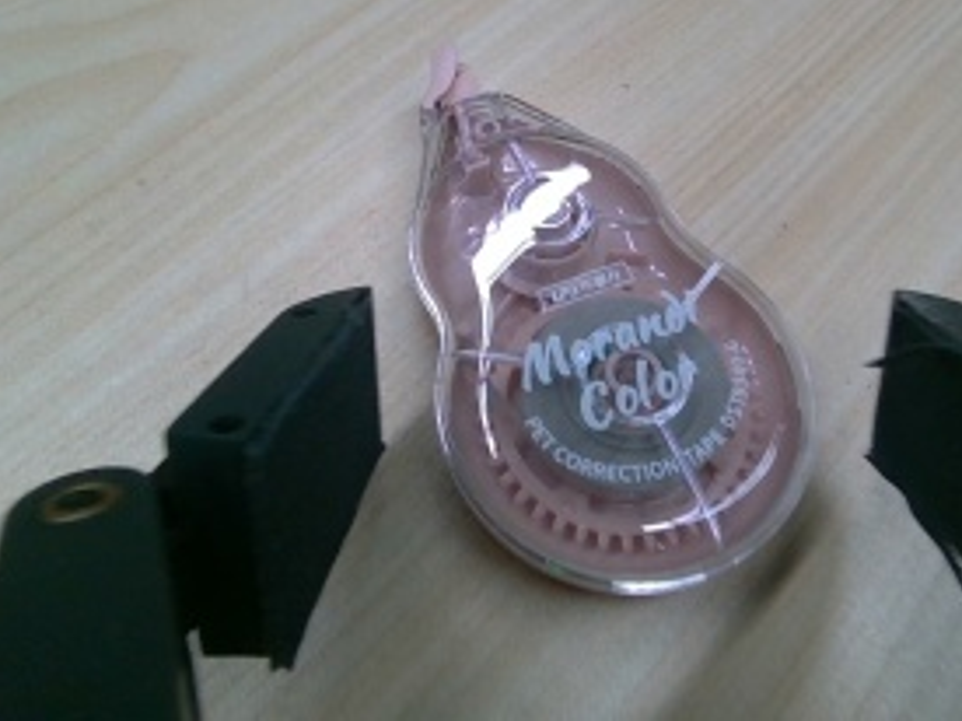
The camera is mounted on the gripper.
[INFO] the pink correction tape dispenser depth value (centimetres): 10.0
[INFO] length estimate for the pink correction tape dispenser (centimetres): 7.1
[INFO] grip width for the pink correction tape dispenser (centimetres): 4.8
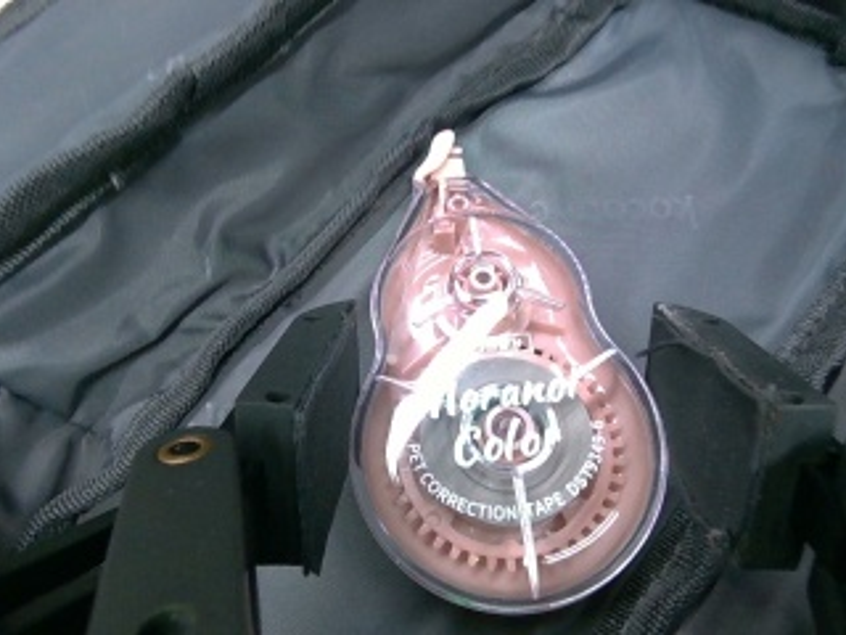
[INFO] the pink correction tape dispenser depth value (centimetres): 7.8
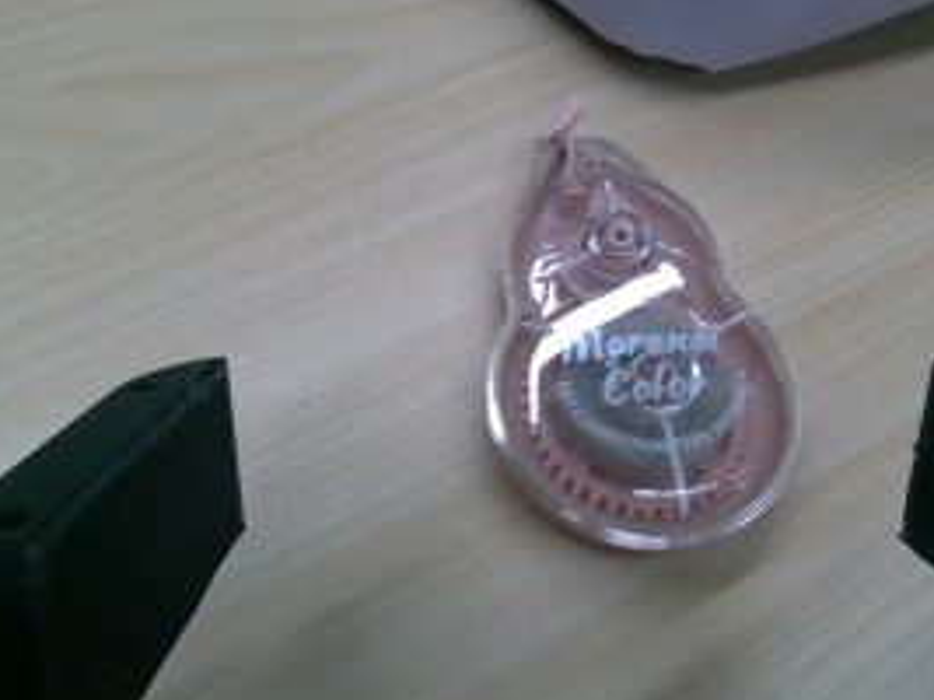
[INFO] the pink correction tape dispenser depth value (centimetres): 12.2
